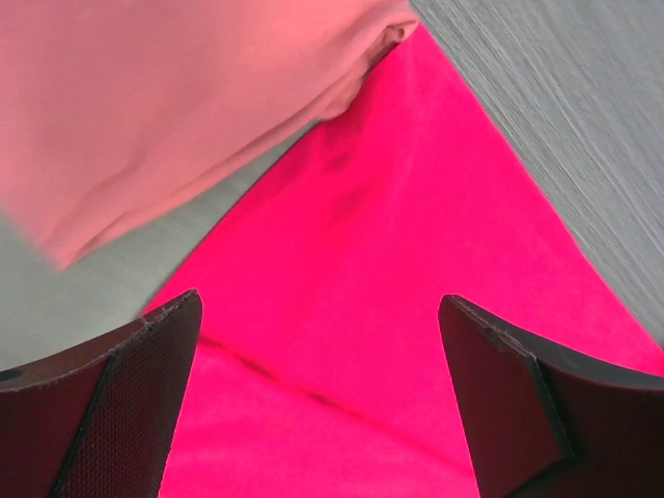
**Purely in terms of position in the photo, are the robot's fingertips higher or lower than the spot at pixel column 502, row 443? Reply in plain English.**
In the photo, the robot's fingertips appear higher than the spot at pixel column 502, row 443.

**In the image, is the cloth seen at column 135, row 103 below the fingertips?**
No.

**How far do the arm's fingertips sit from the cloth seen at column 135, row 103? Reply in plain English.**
About 125 mm straight-line.

